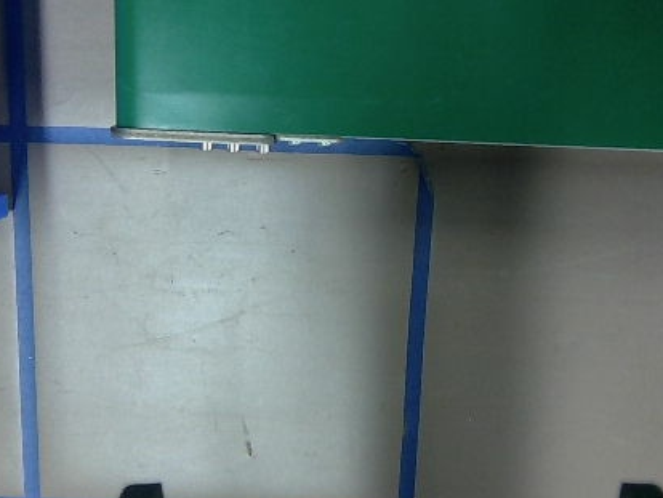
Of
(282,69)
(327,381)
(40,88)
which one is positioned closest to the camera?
(282,69)

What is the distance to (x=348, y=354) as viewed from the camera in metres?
0.460

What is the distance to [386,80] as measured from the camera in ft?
1.169

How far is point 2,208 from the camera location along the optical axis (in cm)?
43.2

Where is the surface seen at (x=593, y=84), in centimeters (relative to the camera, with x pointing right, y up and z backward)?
(12.7, 8.0, -35.6)

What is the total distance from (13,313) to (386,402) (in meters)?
0.235

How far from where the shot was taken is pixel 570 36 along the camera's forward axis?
352mm

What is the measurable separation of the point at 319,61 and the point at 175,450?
10.44 inches

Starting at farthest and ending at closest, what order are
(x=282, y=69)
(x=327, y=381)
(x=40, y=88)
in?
1. (x=327, y=381)
2. (x=40, y=88)
3. (x=282, y=69)

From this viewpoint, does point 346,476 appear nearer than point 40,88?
No

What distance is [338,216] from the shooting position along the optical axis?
0.442 m

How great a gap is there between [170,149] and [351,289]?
0.135 m

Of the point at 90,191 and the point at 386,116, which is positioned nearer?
the point at 386,116

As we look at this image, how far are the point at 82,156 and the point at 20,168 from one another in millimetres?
38

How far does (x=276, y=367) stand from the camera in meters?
0.462

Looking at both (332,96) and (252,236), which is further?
(252,236)

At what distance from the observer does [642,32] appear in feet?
1.152

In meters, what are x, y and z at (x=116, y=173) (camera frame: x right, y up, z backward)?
(-0.126, 0.044, -0.437)

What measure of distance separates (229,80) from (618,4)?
0.620 feet

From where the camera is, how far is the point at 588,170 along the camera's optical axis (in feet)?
1.429

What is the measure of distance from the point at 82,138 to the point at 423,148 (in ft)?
0.652

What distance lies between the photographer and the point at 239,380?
0.464 m

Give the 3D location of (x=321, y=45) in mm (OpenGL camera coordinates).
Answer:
(-5, 97, -353)
